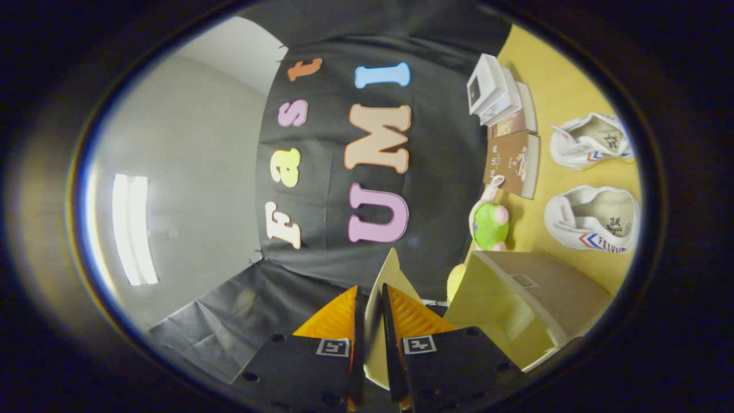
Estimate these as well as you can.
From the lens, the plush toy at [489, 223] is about 16.2 in away.
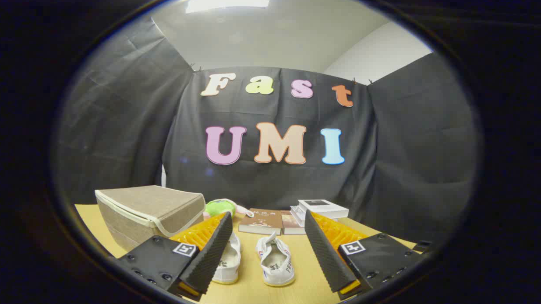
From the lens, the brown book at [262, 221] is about 21.6 in away.
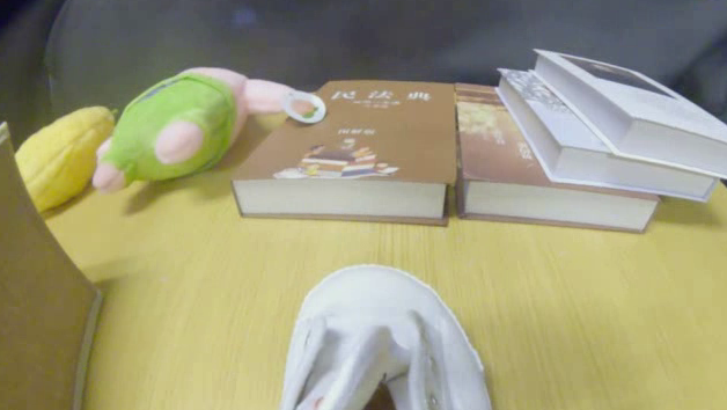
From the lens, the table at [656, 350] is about 6.9 in away.
